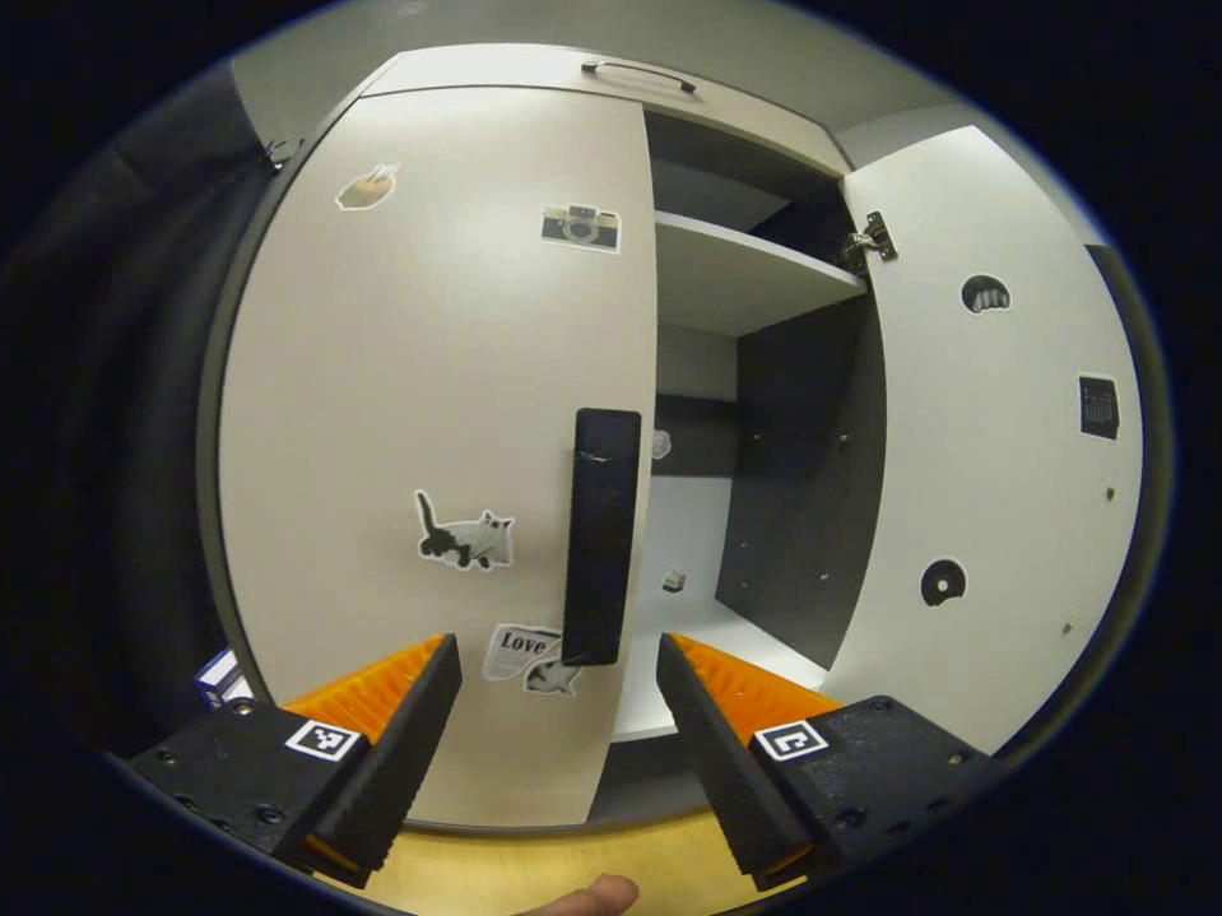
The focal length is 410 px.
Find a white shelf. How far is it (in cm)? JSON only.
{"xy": [739, 271], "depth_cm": 31.2}
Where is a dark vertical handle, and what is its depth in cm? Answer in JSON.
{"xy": [603, 533], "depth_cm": 18.0}
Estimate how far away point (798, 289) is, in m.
0.32
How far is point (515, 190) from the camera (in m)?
0.19
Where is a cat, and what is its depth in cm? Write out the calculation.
Pixel: (465, 533)
Edge pixels: (421, 524), (513, 552)
Size in the image = √((513 − 421)² + (552 − 524)²) = 96 px
Actual size ≈ 5.0 cm
Depth = focal length × actual size ÷ size in the image = 410 × 5.0 ÷ 96 = 21.4 cm
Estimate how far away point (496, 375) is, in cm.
19.8
